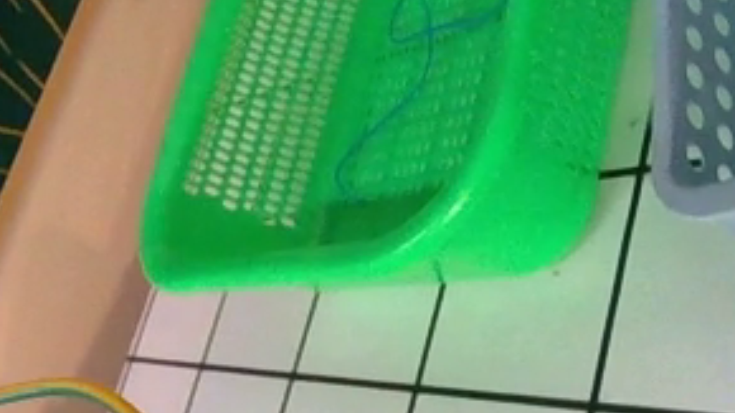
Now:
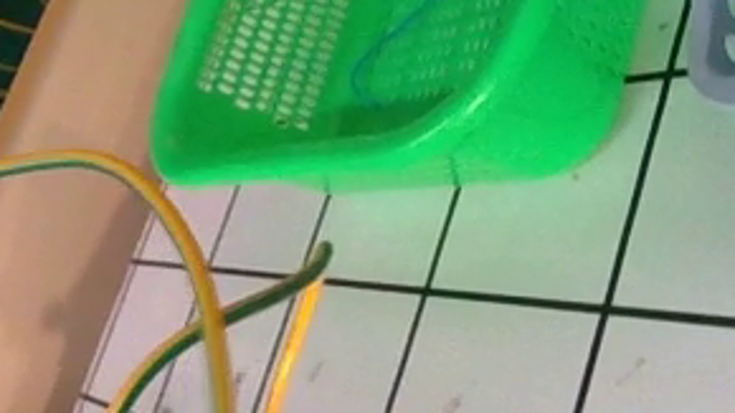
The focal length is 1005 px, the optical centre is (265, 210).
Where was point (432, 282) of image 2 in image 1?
[421, 379]
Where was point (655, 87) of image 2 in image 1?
[628, 182]
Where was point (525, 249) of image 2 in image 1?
[511, 345]
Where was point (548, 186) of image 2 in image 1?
[530, 281]
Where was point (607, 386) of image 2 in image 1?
out of view
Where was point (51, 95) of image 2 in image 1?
[43, 194]
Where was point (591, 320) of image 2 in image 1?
out of view
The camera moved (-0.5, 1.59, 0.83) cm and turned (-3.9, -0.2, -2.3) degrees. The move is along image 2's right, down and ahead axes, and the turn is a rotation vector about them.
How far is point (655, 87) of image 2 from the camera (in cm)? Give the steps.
Same point in image 1: (628, 182)
Lens distortion: small
With the camera's turn undone = (628, 182) rotated by (3.9, 0.2, 2.3) degrees = (636, 128)
Parallax in y = 128 − 87 = 41 px
Pixels from centre = 128 − 210 = -82 px
Depth = (focal length × move down − pixels from centre × move ahead) / parallax = (1005 × 1.59 − (-82) × 0.83) / 41 = (1597.95 − (-68.06)) / 41 = 1666.01 / 41 = 40.6 cm
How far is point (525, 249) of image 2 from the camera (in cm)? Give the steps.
Same point in image 1: (511, 345)
Lens distortion: small
With the camera's turn undone = (511, 345) rotated by (3.9, 0.2, 2.3) degrees = (509, 286)
Parallax in y = 286 − 249 = 37 px
Pixels from centre = 286 − 210 = 76 px
Depth = (focal length × move down − pixels from centre × move ahead) / parallax = (1005 × 1.59 − 76 × 0.83) / 37 = (1597.95 − 63.08) / 37 = 1534.87 / 37 = 41.5 cm
